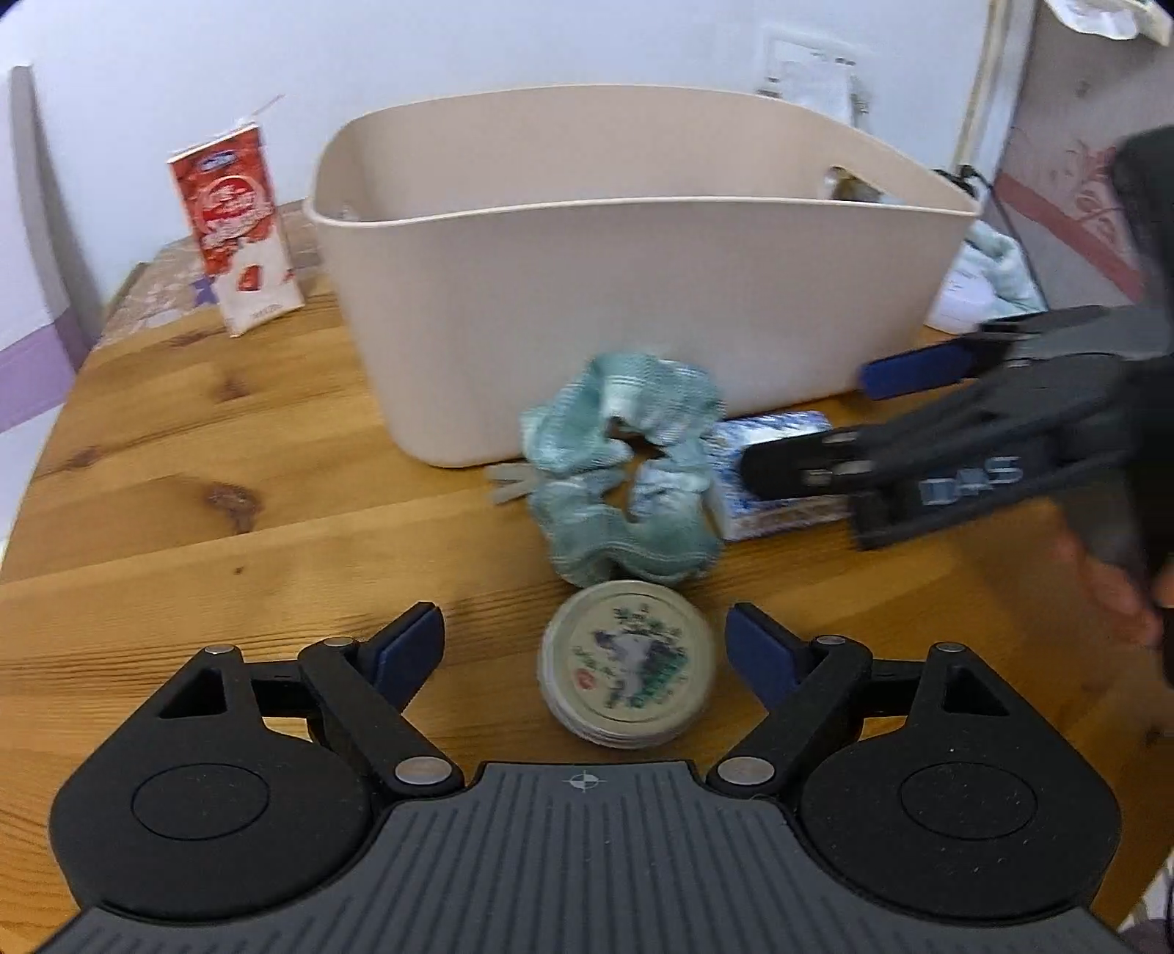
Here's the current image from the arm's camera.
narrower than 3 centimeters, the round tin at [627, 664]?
no
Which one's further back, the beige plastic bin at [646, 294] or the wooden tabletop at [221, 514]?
the wooden tabletop
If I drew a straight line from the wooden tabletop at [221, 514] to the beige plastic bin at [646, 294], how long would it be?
19.7 centimeters
